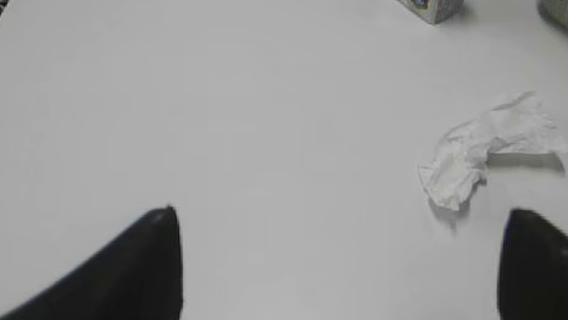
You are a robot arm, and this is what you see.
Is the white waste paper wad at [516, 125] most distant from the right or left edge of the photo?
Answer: left
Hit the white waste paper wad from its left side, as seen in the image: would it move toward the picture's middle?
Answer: no
